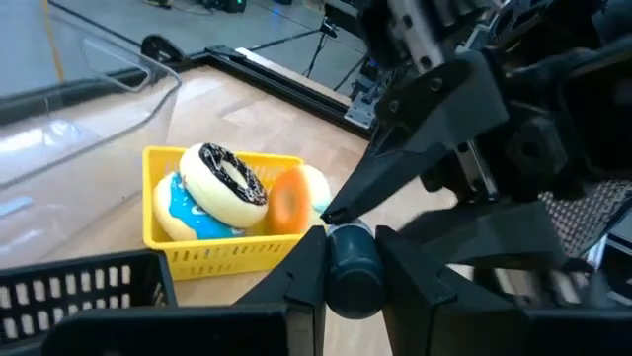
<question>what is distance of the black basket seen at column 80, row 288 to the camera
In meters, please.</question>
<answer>Roughly 0.187 m</answer>
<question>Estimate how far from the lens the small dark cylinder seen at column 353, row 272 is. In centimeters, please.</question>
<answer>Roughly 8.2 cm</answer>
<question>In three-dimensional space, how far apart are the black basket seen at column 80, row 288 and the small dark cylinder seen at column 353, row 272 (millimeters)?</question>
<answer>Roughly 187 mm</answer>
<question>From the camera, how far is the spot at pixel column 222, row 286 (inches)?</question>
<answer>Roughly 10.1 in</answer>
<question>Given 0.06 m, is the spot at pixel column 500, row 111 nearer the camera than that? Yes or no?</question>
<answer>No</answer>
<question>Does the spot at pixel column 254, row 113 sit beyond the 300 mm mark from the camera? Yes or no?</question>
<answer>Yes</answer>
